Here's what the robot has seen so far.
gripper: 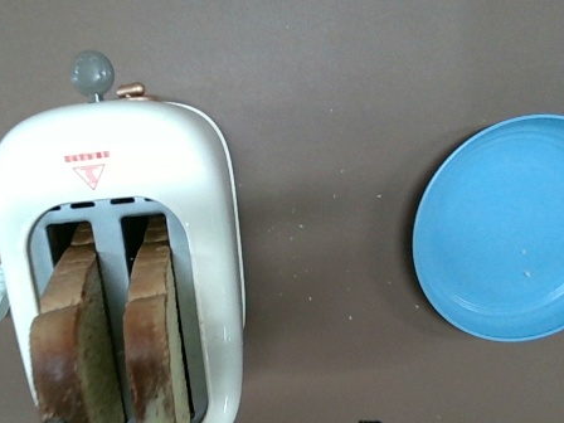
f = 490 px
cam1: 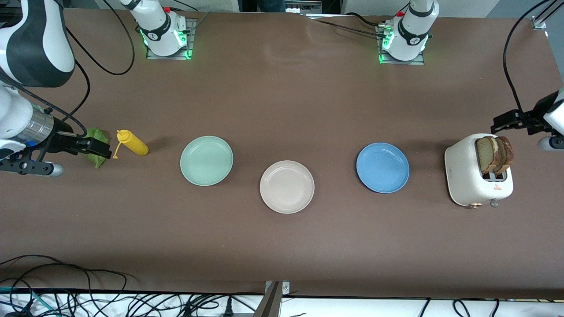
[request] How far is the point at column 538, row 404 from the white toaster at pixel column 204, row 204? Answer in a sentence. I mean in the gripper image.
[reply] That's roughly 420 mm.
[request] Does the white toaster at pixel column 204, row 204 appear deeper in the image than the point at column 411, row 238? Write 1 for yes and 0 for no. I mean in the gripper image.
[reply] 0
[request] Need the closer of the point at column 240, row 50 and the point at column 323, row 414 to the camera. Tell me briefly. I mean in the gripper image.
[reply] The point at column 240, row 50.
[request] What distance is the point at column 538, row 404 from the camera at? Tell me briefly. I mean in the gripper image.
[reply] Around 489 mm.
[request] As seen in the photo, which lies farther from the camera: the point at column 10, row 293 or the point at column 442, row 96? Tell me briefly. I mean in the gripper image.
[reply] The point at column 442, row 96.
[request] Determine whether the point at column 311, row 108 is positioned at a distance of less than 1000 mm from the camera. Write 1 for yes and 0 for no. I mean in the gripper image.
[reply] 1
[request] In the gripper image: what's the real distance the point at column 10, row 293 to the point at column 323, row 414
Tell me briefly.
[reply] Best guess: 324 mm.
